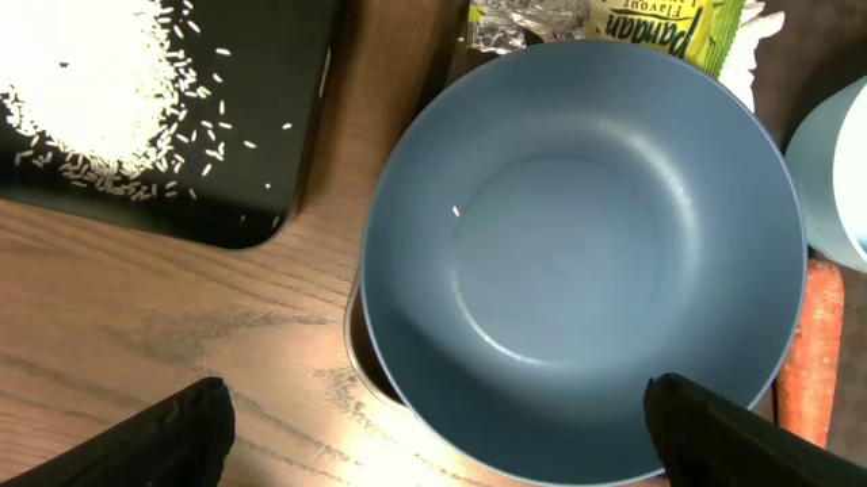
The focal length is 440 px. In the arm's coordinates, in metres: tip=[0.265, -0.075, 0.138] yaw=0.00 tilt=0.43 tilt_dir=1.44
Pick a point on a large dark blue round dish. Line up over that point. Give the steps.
Large dark blue round dish: pixel (585, 256)
Spot straight below the gripper: (419, 300)
Gap right in the picture ≈ 0.092 m
Gap up in the picture ≈ 0.022 m
Picture right, in the arm's axes = (cos(yaw), sin(yaw)) = (cos(0.00), sin(0.00)) = (1.000, 0.000)
Picture up, in the arm's axes = (-sin(yaw), cos(yaw)) = (0.000, 1.000)
Move = gap right × picture right + gap up × picture up = 0.092 × (1.000, 0.000) + 0.022 × (0.000, 1.000) = (0.092, 0.022) m
New position = tip + move = (0.265, -0.075) + (0.092, 0.022) = (0.357, -0.053) m
Length of the move = √(0.092² + 0.022²) = 0.095 m
Already lined up (within 0.02 m)? 0.095 ≥ 0.02, so no
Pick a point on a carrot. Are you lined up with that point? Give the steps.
Carrot: pixel (808, 372)
Spot straight below the gripper: (419, 300)
Gap right in the picture ≈ 0.206 m
Gap up in the picture ≈ -0.038 m
Picture right, in the arm's axes = (cos(yaw), sin(yaw)) = (cos(0.00), sin(0.00)) = (1.000, 0.000)
Picture up, in the arm's axes = (-sin(yaw), cos(yaw)) = (0.000, 1.000)
Move = gap right × picture right + gap up × picture up = 0.206 × (1.000, 0.000) + (-0.038) × (0.000, 1.000) = (0.206, -0.038) m
New position = tip + move = (0.265, -0.075) + (0.206, -0.038) = (0.471, -0.113) m
Length of the move = √(0.206² + (-0.038)²) = 0.209 m
Lined up (within 0.02 m)? 0.209 ≥ 0.02, so no
